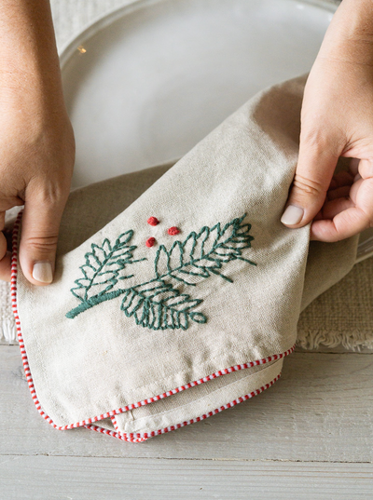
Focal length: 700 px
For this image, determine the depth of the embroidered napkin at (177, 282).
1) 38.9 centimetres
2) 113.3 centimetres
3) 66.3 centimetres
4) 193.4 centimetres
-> 1) 38.9 centimetres
